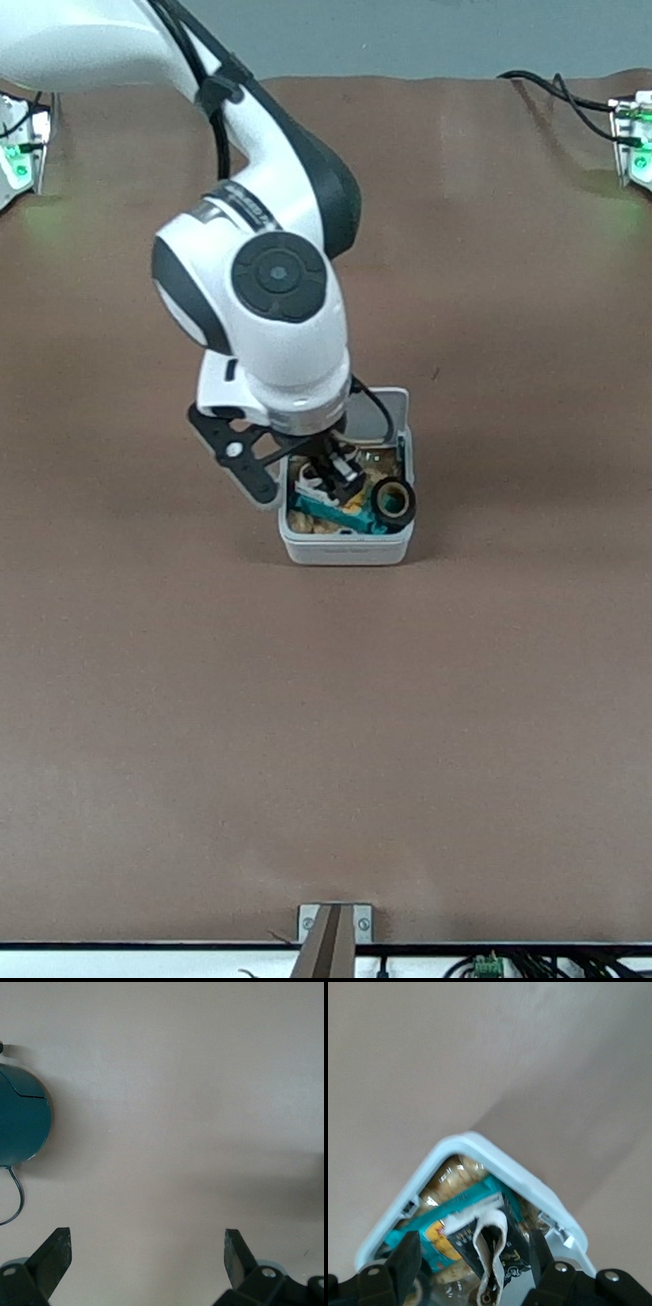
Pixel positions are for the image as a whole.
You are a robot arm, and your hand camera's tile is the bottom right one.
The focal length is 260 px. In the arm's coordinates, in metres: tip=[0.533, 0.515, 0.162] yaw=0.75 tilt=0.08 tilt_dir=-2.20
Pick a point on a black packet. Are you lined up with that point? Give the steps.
Black packet: at (463, 1241)
Spot straight below the gripper: (480, 1219)
Gap right in the image ≈ -0.013 m
Gap up in the image ≈ -0.017 m
Image right, in the arm's axes = (cos(yaw), sin(yaw)) = (cos(0.75), sin(0.75)) = (0.732, 0.682)
Image up, in the arm's axes = (-sin(yaw), cos(yaw)) = (-0.682, 0.732)
Move = gap right × image right + gap up × image up = -0.013 × (0.732, 0.682) + (-0.017) × (-0.682, 0.732) = (0.002, -0.021) m
New position = tip + move = (0.533, 0.515) + (0.002, -0.021) = (0.535, 0.494) m
Length of the move = √(0.002² + (-0.021)²) = 0.021 m
Lined up (within 0.02 m)? 0.021 ≥ 0.02, so no
